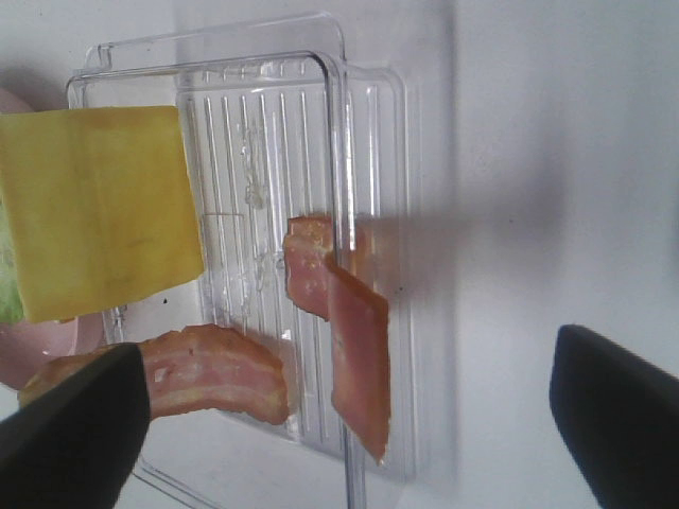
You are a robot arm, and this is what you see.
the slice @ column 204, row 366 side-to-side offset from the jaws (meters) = 0.066 left
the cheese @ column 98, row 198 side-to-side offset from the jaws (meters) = 0.100 left
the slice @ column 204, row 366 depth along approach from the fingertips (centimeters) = 12.9
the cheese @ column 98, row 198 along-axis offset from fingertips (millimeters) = 118
